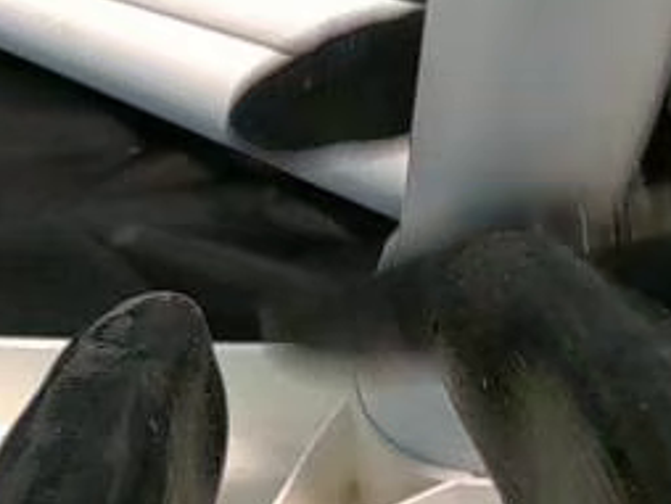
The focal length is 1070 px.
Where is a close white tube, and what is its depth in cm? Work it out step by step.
Position in the image: (162, 64)
Edge pixels: (97, 88), (133, 6)
Apparent size = √((133 - 97)² + (88 - 6)²) = 90 px
Actual size ≈ 2.9 cm
Distance = focal length × actual size / apparent size = 1070 × 2.9 / 90 = 34.5 cm
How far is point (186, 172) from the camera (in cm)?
30.6
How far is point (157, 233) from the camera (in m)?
0.286
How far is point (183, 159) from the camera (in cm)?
31.0
